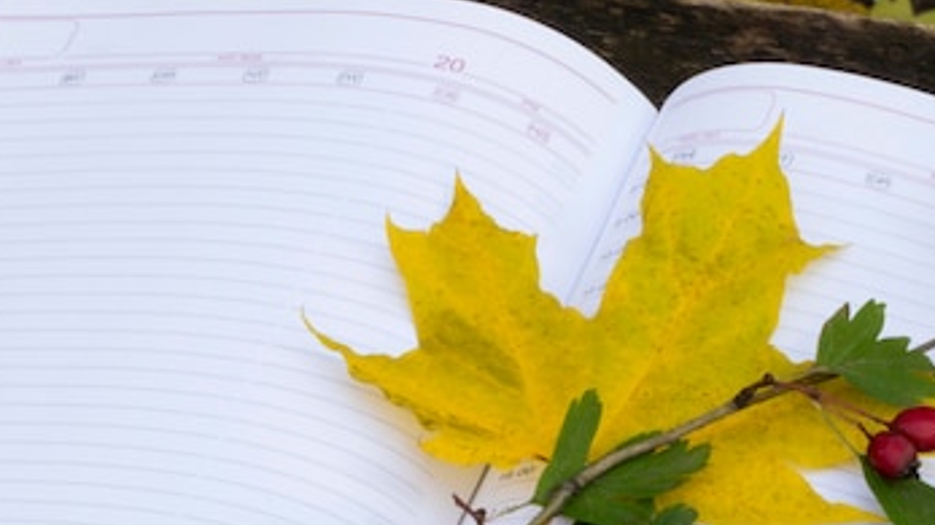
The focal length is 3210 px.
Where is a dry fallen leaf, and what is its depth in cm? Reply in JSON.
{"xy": [629, 345], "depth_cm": 54.9}
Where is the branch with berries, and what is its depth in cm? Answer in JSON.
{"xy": [901, 434], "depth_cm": 53.7}
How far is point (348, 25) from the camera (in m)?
0.60
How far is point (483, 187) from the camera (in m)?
0.57
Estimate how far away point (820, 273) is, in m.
0.56
